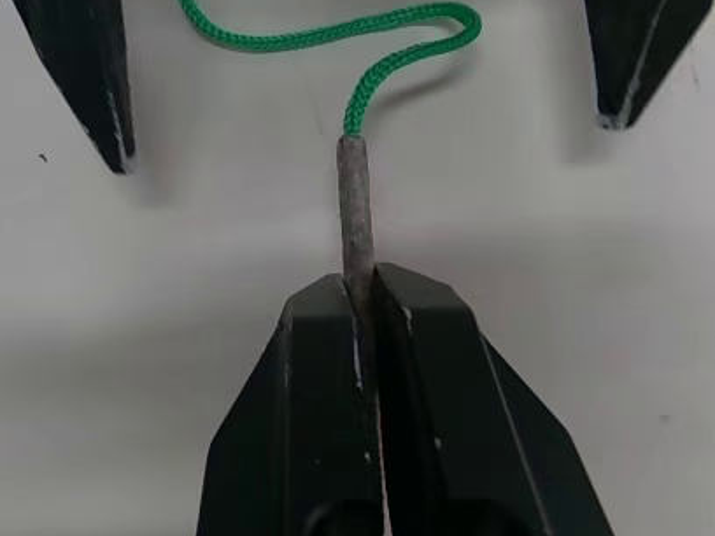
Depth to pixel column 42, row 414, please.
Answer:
Pixel column 42, row 414 sits about 10.3 centimeters away.
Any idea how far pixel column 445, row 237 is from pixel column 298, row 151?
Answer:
Straight line: 2.8 centimeters.
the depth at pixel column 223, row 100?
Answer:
It's roughly 11.5 centimeters from the lens.
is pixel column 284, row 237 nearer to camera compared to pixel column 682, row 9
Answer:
No.
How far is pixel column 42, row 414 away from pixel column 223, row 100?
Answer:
I get 5.9 centimeters.
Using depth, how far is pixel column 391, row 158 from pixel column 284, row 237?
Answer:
roughly 2.3 centimeters
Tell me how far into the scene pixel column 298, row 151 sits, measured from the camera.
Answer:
Roughly 11.5 centimeters.
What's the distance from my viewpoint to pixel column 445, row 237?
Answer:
I'd say 11.5 centimeters.
